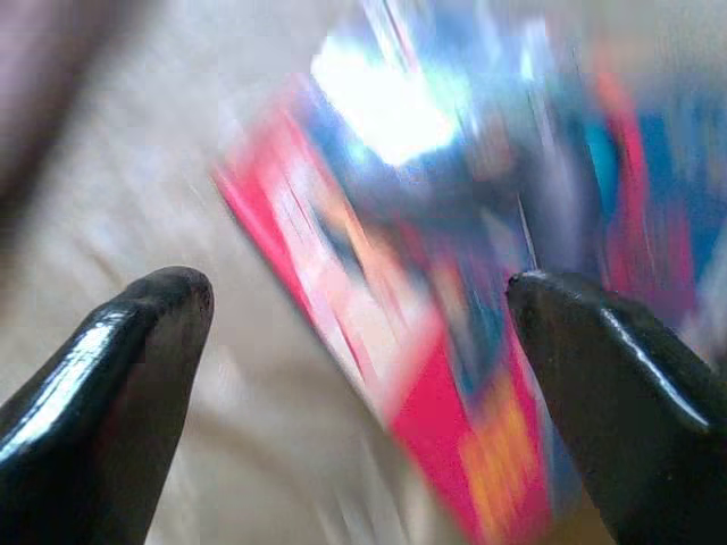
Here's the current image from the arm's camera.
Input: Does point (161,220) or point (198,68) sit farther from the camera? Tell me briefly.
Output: My answer is point (198,68).
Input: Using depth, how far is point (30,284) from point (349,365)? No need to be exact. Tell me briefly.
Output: About 30 cm.
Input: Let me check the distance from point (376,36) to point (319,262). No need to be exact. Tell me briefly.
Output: They're about 14 cm apart.
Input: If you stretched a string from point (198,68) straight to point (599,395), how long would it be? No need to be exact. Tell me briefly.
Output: Just about 37 cm.
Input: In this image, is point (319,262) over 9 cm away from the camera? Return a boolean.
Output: true
